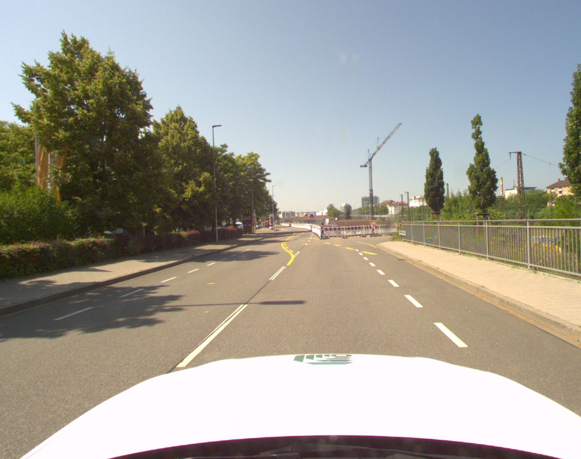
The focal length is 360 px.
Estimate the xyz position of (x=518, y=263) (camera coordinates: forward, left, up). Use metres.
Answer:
(10.26, -6.93, -1.03)

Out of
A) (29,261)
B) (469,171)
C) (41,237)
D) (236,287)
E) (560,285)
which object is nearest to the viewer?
(560,285)

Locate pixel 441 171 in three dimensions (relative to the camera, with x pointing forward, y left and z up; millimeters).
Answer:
(22898, -10189, 3819)

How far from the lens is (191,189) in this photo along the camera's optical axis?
2774 centimetres

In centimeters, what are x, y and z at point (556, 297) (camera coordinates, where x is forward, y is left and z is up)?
(581, -459, -116)

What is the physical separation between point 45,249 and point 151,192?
30.1 ft

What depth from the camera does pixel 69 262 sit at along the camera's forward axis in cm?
1373

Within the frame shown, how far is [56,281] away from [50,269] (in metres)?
2.74

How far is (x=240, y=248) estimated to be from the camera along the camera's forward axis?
25289mm

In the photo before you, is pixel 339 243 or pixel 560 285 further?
pixel 339 243

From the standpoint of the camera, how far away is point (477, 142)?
15776mm

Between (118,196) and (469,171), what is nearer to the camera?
(469,171)

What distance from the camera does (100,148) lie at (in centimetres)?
1860

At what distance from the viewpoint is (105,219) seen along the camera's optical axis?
17.8 meters

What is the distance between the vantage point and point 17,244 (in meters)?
11.7

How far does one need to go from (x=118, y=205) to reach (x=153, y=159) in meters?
3.04

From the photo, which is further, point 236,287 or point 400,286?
point 236,287

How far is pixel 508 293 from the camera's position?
20.8 ft

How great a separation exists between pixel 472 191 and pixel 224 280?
40.7 ft

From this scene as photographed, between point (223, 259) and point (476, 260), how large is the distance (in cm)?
1092

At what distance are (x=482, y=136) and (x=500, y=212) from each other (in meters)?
14.0

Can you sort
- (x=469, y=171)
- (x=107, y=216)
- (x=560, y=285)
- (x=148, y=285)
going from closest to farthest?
(x=560, y=285), (x=148, y=285), (x=469, y=171), (x=107, y=216)

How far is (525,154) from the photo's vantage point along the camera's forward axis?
44185mm
